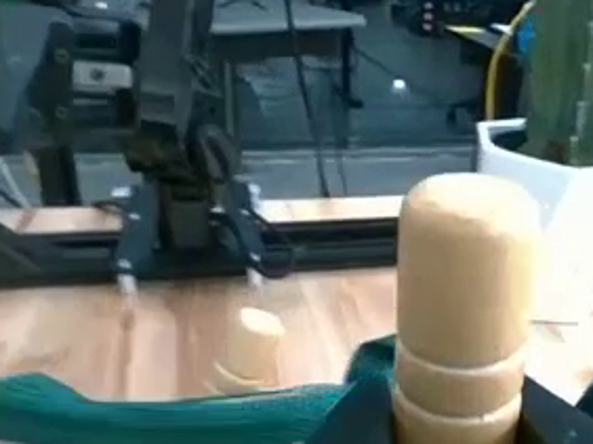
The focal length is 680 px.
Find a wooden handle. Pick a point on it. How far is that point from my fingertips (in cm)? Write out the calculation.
Where the fingertips would meet: pixel (455, 399), depth ≈ 10.9 cm
Wooden handle: pixel (467, 213), depth ≈ 7.7 cm
Forward = object depth - fingertip depth = 7.7 - 10.9 = -3.2 cm
Right of the fingertips ≈ -0.2 cm
Down from the fingertips ≈ -2.6 cm
Distance = √(forward² + right² + down²) = √((-3.2)² + (-0.2)² + (-2.6)²) = 4.1 cm
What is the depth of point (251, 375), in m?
0.22
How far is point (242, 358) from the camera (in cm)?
21.7
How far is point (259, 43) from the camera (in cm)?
109.1
